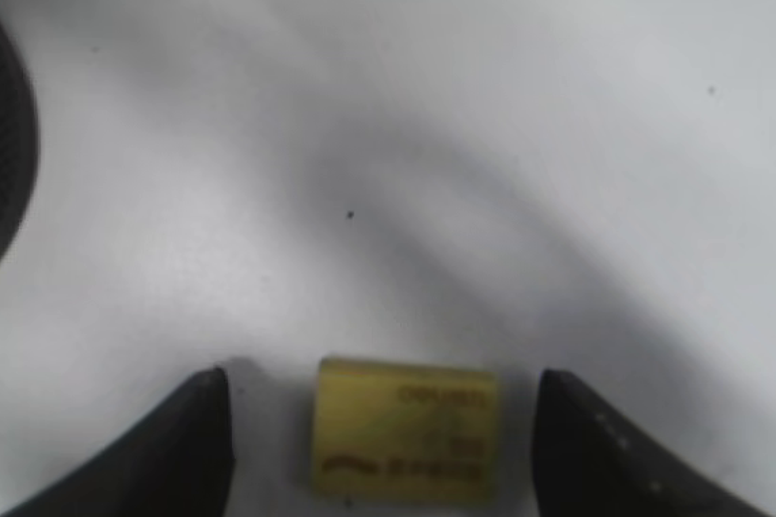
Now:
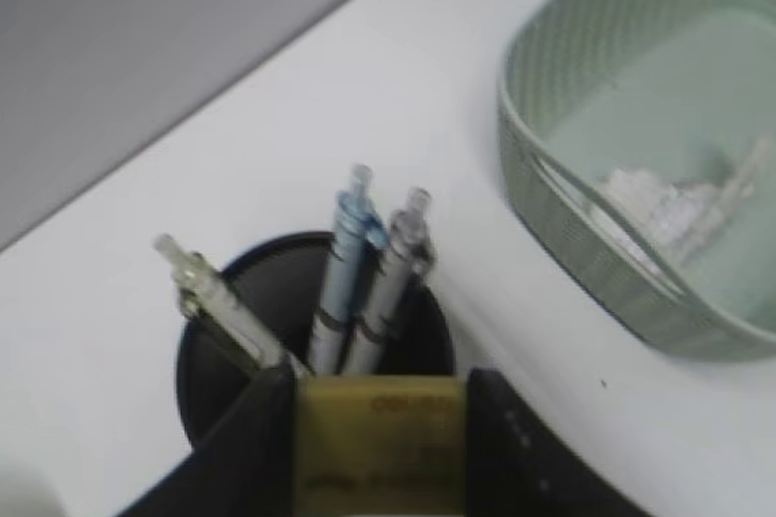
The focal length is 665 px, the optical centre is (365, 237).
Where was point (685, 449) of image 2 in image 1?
[616, 139]
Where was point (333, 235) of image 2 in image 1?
out of view
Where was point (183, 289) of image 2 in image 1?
out of view
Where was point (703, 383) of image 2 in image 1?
out of view
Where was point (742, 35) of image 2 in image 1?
out of view
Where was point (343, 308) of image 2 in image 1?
out of view
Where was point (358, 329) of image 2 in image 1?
out of view
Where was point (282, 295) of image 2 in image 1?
out of view
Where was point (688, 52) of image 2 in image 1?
out of view
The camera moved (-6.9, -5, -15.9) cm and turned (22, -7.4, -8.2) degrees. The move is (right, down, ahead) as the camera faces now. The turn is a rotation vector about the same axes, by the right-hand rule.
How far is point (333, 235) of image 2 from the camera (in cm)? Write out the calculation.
In image 1: out of view, so can't triangulate
Depth ≈ 20.5 cm
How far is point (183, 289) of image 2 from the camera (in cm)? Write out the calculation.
In image 1: out of view, so can't triangulate
Depth ≈ 19.7 cm
